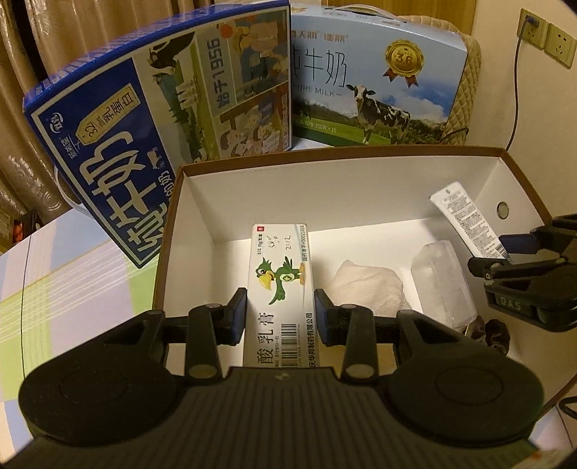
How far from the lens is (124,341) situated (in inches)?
2.96

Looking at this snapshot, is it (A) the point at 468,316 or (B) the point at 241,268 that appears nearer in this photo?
(A) the point at 468,316

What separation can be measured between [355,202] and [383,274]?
0.272 feet

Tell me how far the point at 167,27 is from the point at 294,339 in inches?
9.62

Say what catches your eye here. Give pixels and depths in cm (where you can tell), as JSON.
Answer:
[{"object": "storage box", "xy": [346, 153], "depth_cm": 21.9}, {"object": "wall socket", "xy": [559, 45]}, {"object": "big dark blue milk box", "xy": [159, 137], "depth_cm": 21.8}, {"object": "black cord", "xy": [515, 91]}, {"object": "light blue milk box", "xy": [375, 83], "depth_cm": 28.7}]

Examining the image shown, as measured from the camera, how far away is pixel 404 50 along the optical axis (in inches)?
9.24

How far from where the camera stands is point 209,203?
0.25 m

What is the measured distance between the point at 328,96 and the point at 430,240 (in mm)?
232

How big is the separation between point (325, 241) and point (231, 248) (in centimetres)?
10.6

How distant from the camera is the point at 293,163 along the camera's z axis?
222mm

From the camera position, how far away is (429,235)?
0.29m

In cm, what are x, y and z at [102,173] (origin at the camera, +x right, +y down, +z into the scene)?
(-15.3, -4.8, 19.0)

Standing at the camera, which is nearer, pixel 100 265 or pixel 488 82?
pixel 100 265

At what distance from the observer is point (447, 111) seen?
263 millimetres

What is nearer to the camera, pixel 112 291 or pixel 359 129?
pixel 112 291

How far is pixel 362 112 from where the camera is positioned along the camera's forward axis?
12.95 inches

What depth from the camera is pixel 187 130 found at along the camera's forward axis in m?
0.24

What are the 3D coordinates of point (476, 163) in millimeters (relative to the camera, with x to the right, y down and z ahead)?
(212, -72, 230)
